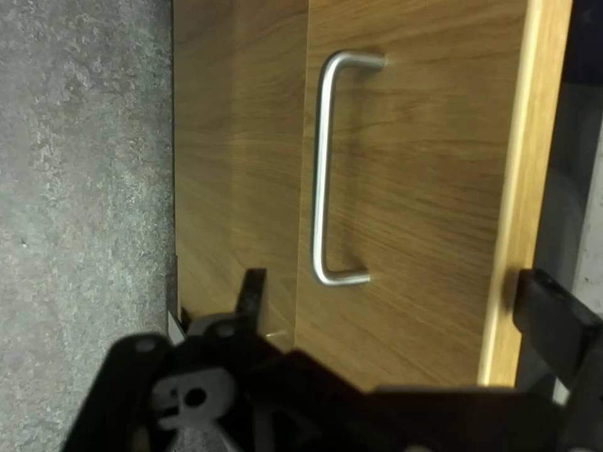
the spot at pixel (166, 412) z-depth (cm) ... 10.9
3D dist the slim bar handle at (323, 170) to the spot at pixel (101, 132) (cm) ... 78.7
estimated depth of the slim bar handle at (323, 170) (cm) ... 20.0
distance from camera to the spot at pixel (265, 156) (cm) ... 44.9
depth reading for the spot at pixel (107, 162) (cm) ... 88.3
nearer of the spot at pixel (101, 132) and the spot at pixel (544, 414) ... spot at pixel (544, 414)
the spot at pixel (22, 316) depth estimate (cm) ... 87.3
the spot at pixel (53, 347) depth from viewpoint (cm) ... 90.9
